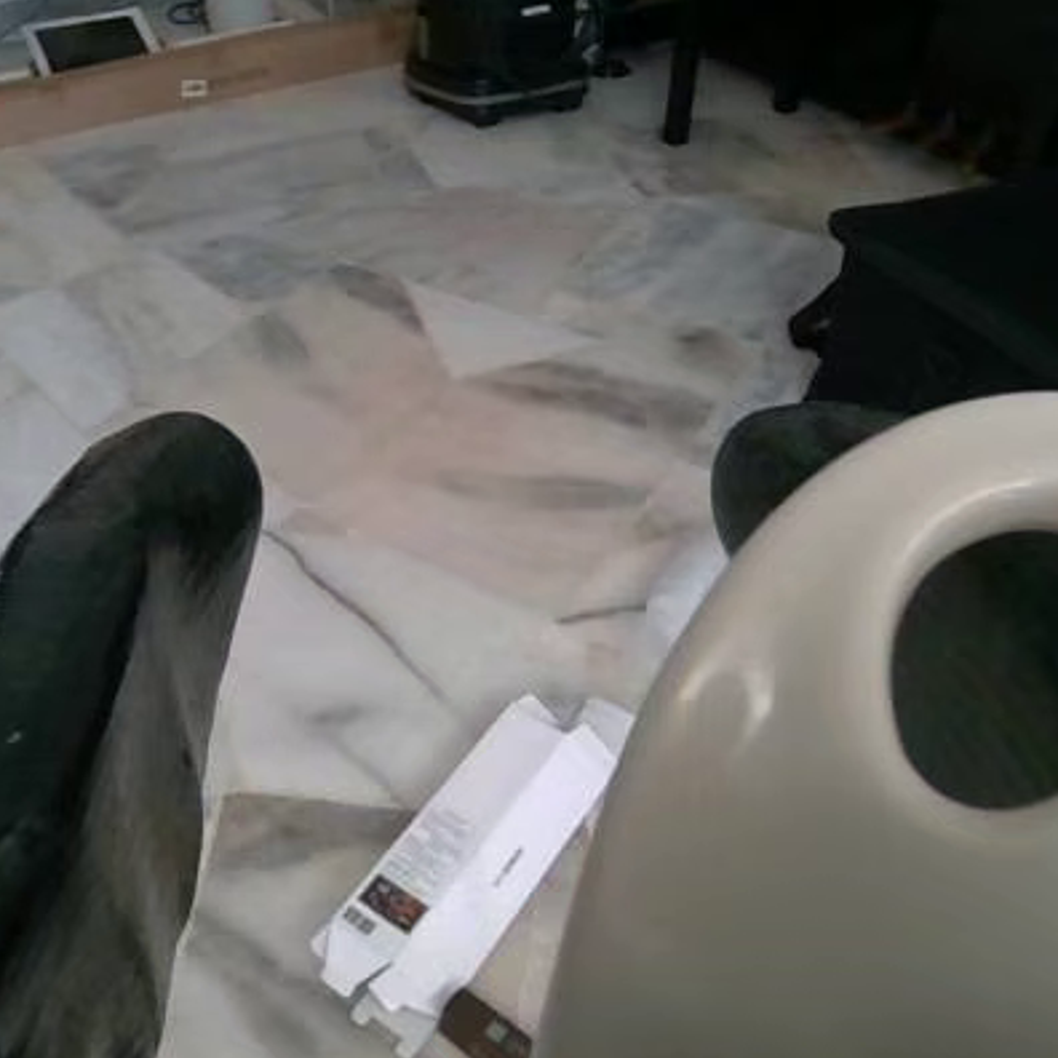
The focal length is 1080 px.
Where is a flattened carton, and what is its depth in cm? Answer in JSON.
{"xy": [471, 861], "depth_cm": 83.7}
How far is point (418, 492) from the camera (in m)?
1.22
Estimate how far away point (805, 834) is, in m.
0.06
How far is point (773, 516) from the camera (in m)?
0.07
